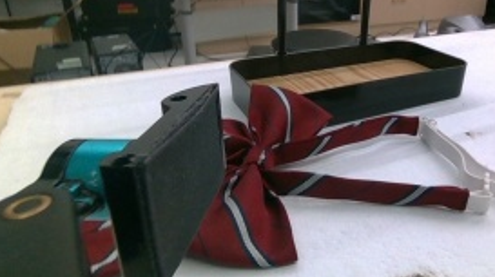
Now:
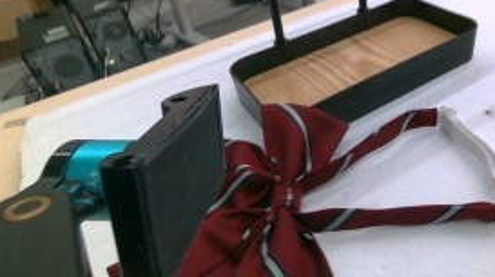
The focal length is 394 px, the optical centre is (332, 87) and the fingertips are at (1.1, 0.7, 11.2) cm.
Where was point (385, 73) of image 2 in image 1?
[373, 84]
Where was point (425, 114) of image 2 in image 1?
[406, 121]
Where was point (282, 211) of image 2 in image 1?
[252, 167]
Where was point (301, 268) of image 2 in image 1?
[261, 215]
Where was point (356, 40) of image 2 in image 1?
[352, 68]
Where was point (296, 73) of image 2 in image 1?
[291, 82]
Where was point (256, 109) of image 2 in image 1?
[247, 97]
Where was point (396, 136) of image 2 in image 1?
[376, 136]
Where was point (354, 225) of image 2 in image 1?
[320, 193]
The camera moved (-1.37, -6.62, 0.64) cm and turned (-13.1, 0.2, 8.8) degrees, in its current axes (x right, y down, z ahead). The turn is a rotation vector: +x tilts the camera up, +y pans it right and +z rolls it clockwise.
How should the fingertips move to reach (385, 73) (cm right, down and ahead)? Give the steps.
Same point in image 1: (373, 84)
Lens distortion: small
Corrected for the turn = (373, 84) rotated by (13.1, -0.2, -8.8) degrees = (365, -14)
Parallax in y = -14 - 73 = -87 px
Pixels from centre = -14 - 87 = -101 px
Depth = (focal length * move down - pixels from centre * move ahead) / parallax = (394 * (-6.62) - (-101) * 0.64) / (-87) = (-2608.28 - (-64.64)) / (-87) = -2543.64 / (-87) = 29.2 cm
Right of the camera = (x - centre x) * depth / focal length = (385 - 332) * 29.2 / 394 = 3.9 cm
Down from the camera = (y - centre y) * depth / focal length = (73 - 87) * 29.2 / 394 = -1.0 cm
Offset = (right, down, depth) - fingertips = (3.9, -1.0, 29.2) - (1.1, 0.7, 11.2) = (2.8, -1.7, 18.0) cm
Between the fingers? no
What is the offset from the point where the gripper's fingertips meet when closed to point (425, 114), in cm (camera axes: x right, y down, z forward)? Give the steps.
Same point in image 1: (406, 121)
Lens distortion: small
Corrected for the turn = (406, 121) rotated by (13.1, -0.2, -8.8) degrees = (403, 19)
Parallax in y = 19 - 114 = -95 px
Pixels from centre = 19 - 87 = -68 px
Depth = (focal length * move down - pixels from centre * move ahead) / parallax = (394 * (-6.62) - (-68) * 0.64) / (-95) = (-2608.28 - (-43.52)) / (-95) = -2564.76 / (-95) = 27.0 cm
Right of the camera = (x - centre x) * depth / focal length = (425 - 332) * 27.0 / 394 = 6.4 cm
Down from the camera = (y - centre y) * depth / focal length = (114 - 87) * 27.0 / 394 = 1.9 cm
Offset = (right, down, depth) - fingertips = (6.4, 1.9, 27.0) - (1.1, 0.7, 11.2) = (5.3, 1.2, 15.8) cm
Between the fingers? no
